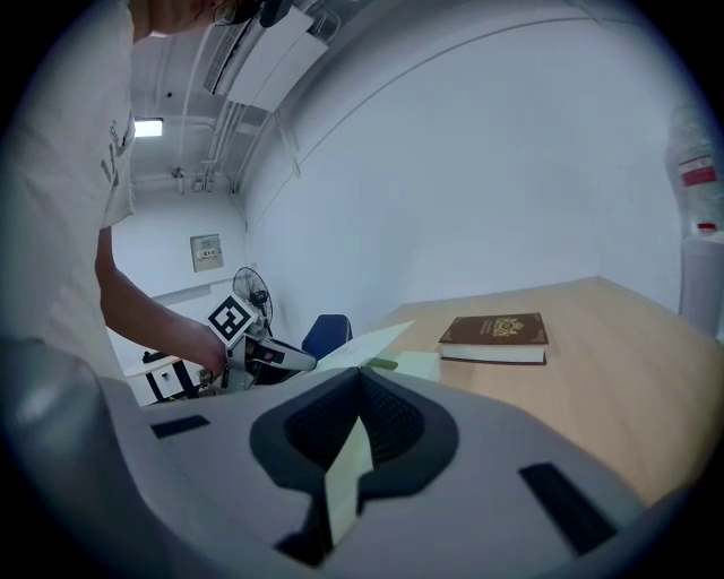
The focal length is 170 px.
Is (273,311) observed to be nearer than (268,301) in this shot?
No

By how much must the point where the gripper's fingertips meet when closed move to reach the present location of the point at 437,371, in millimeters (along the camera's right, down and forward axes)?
(147, 109, 179)

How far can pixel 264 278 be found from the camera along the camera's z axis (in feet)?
7.570

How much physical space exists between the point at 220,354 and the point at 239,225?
3.041 metres

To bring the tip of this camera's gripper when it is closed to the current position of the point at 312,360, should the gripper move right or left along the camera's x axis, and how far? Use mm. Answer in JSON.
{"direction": "left", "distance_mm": 79}

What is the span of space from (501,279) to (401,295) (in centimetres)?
54.5

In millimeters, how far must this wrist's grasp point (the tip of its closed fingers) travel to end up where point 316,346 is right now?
862

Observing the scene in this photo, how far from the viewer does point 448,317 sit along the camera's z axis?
59.3cm

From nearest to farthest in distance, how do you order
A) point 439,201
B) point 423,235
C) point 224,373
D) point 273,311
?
point 224,373 < point 439,201 < point 423,235 < point 273,311

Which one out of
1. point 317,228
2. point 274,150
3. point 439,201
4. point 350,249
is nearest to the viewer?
point 439,201

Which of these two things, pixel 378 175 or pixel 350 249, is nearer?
pixel 378 175

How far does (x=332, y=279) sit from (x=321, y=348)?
65.1cm

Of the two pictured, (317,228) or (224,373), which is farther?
(317,228)

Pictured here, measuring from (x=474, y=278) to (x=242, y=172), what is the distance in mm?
3176

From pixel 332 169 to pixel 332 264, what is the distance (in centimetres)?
72.9

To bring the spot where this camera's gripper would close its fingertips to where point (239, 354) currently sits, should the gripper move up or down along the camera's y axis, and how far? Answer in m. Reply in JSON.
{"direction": "down", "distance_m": 0.048}

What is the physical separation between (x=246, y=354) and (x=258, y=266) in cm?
257.5

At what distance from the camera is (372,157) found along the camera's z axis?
90.7 cm

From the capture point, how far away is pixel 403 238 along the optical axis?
919 millimetres

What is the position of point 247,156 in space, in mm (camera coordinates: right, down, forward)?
(-1593, -1785, 1763)

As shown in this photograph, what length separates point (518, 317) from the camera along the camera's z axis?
319 millimetres

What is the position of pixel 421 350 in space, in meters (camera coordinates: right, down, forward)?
(0.160, 0.175, 0.433)

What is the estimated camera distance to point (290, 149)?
4.430 feet

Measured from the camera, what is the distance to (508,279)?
63.0 cm

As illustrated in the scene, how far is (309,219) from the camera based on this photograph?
1394mm

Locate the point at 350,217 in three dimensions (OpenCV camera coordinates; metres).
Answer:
(-0.083, -0.462, 1.119)

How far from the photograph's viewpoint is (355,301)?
1.260 meters
